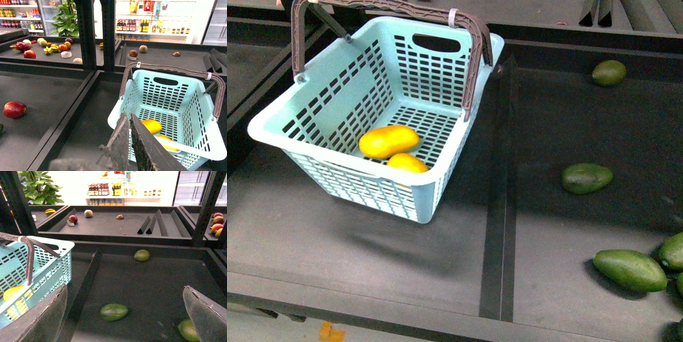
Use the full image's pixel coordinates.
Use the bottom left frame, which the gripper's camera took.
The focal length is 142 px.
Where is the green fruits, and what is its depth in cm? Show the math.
Pixel: (113, 312)
Endpoints: (101, 316), (126, 307)
Size in the image = √((126 − 101)² + (316 − 307)²) = 27 px
Actual size ≈ 9.6 cm
Depth = focal length × actual size / size in the image = 142 × 9.6 / 27 = 50.5 cm
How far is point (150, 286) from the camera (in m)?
0.659
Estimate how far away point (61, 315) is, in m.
0.089
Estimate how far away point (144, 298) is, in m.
0.600
